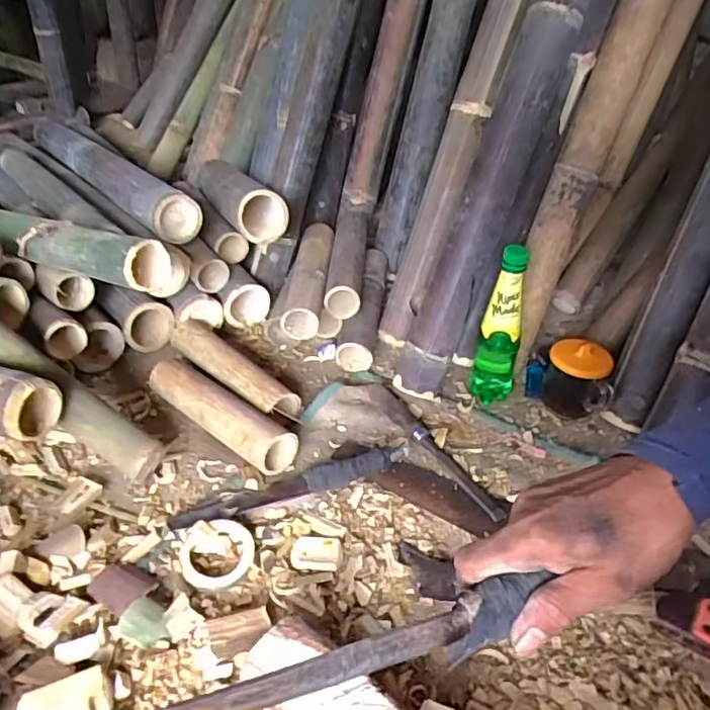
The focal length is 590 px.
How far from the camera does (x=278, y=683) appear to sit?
0.305m

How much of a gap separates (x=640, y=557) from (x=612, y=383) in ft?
1.507

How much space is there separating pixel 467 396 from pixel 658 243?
385 millimetres

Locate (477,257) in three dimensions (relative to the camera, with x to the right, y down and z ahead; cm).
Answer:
(15.3, -12.2, 73.2)

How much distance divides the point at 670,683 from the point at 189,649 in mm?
420

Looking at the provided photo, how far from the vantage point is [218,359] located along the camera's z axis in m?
0.772

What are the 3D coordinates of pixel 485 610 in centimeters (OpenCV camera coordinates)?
(7.5, 14.7, 33.8)

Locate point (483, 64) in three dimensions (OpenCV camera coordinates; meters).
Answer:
(0.166, -0.375, 0.758)

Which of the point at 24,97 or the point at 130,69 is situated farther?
the point at 130,69

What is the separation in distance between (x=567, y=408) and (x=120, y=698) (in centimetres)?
61.0

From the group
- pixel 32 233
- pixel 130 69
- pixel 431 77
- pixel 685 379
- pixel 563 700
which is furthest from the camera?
pixel 130 69

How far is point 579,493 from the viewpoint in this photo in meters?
0.346

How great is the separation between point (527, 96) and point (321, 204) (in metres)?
0.473

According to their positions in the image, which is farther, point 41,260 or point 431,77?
point 431,77

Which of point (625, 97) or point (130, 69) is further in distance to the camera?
point (130, 69)

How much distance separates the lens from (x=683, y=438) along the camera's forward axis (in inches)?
13.75

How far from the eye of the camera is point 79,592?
1.826 feet

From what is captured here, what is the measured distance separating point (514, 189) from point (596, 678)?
53.2 centimetres

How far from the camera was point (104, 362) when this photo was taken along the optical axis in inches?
33.26

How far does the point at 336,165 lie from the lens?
1.074 m

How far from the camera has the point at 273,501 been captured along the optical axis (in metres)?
0.644

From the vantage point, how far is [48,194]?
3.142 ft

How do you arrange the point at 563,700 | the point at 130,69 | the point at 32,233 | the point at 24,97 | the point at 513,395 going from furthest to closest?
the point at 130,69
the point at 24,97
the point at 513,395
the point at 32,233
the point at 563,700
